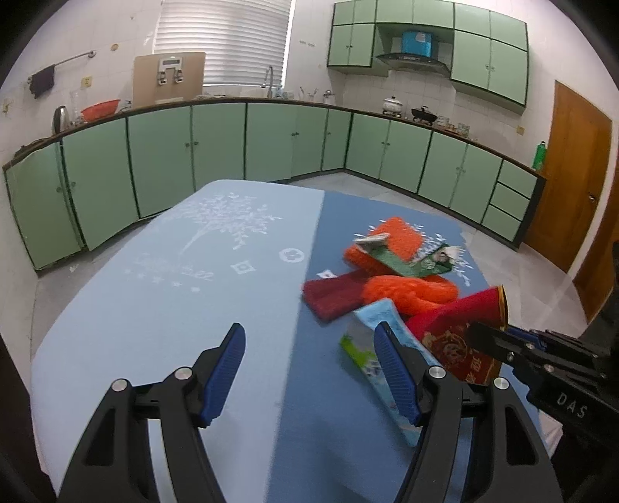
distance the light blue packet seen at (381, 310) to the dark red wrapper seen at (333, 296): 0.069m.
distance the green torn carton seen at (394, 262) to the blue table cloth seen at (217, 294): 0.198m.
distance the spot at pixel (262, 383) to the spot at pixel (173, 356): 0.083m.
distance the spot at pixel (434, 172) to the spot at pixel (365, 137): 0.835m.
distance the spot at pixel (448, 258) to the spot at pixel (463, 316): 0.108m.
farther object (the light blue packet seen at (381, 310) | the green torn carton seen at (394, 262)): The green torn carton.
